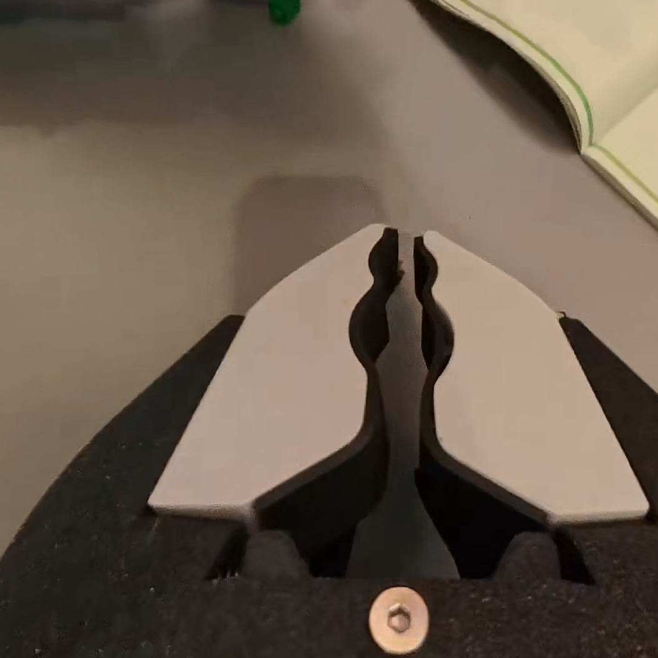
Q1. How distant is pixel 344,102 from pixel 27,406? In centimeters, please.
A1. 13.6

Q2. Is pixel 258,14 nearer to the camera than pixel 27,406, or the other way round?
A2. pixel 27,406

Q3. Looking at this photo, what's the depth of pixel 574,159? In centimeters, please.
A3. 17.0

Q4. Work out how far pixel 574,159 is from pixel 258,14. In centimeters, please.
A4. 13.1

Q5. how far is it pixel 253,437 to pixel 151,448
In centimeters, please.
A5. 1.4

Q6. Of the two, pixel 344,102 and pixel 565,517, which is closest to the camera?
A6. pixel 565,517

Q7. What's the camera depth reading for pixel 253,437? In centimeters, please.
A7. 7.7

